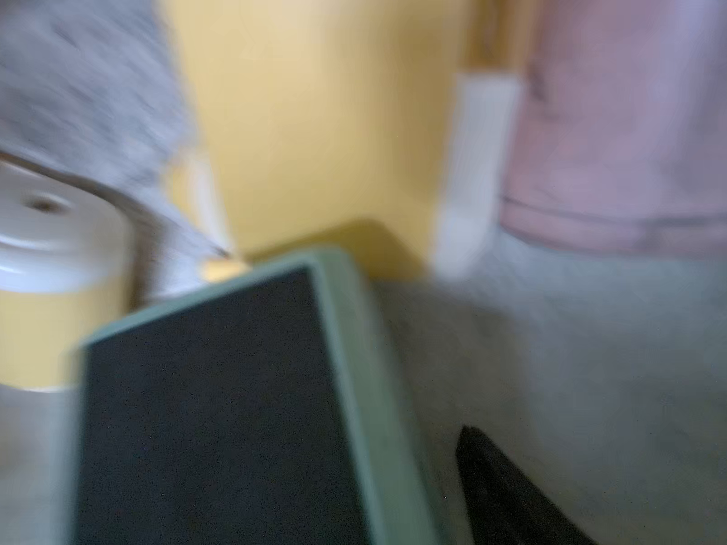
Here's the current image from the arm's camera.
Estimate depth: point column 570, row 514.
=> 0.094 m
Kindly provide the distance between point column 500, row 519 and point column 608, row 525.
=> 0.040 m
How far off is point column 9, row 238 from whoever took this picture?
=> 0.084 m
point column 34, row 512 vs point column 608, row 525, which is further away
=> point column 34, row 512
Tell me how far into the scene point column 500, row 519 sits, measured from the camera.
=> 0.078 m
